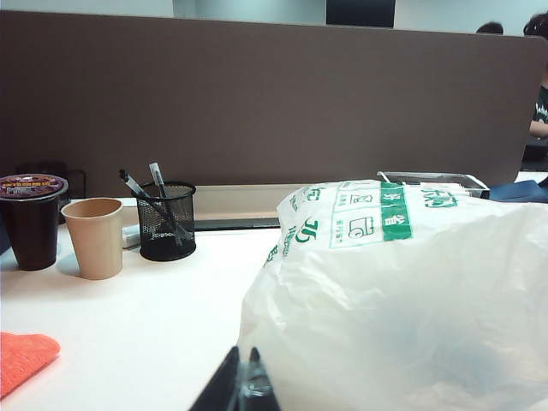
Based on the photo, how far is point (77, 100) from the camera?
0.677 metres

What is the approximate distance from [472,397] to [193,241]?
43.5 cm

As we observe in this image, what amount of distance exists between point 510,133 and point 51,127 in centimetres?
91.5

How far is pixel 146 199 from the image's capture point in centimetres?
54.9

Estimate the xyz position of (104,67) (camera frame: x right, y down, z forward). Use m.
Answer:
(-0.300, -0.237, 0.665)

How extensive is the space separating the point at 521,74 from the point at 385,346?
2.486 ft

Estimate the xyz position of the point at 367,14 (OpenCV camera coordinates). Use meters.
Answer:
(0.803, -1.782, 3.632)

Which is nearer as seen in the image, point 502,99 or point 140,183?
point 140,183

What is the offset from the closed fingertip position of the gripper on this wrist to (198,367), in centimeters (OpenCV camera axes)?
(-7.1, 11.7, 28.0)

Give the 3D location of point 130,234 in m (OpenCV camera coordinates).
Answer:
(-0.238, 0.043, 0.615)

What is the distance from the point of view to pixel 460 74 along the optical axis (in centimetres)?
77.9

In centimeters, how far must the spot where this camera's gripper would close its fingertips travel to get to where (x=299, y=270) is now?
21.7

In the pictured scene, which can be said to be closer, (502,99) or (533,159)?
(502,99)

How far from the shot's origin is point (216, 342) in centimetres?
40.9

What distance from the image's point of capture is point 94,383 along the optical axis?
35.4cm

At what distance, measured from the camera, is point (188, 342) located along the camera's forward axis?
0.408 metres

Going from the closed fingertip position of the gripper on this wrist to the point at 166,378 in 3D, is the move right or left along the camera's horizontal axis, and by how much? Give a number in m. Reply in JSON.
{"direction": "left", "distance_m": 0.097}

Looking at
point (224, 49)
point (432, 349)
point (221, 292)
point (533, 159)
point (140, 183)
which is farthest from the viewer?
point (533, 159)

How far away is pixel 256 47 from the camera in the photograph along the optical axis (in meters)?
0.696

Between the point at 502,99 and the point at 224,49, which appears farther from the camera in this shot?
the point at 502,99

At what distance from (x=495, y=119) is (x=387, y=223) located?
0.664 metres

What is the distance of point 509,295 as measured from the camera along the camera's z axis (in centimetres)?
27.7

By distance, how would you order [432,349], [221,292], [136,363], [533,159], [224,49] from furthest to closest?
[533,159] > [224,49] > [221,292] > [136,363] > [432,349]

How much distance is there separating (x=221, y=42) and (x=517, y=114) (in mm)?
635

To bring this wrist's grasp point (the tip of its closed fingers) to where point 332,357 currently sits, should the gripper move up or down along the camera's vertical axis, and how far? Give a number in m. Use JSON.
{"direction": "down", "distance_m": 0.073}

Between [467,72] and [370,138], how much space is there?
0.751ft

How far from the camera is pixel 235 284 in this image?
51.5 centimetres
